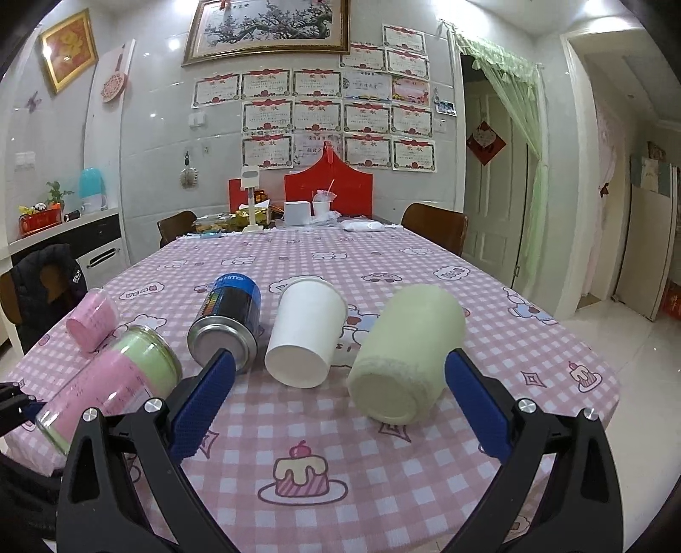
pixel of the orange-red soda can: not visible
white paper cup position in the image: [304, 332]
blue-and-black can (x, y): [230, 319]
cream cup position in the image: [404, 353]
